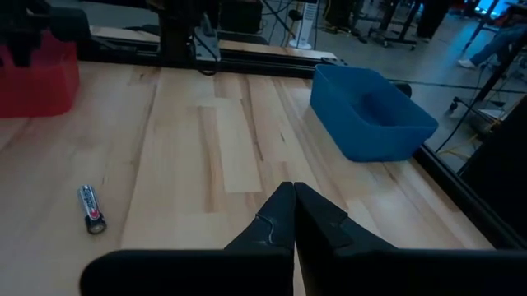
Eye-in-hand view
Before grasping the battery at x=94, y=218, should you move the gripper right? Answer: nope
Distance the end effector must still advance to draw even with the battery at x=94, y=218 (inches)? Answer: Approximately 3.7in.
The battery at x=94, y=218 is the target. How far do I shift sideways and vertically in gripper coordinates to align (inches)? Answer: Left 6.2in and down 3.1in.
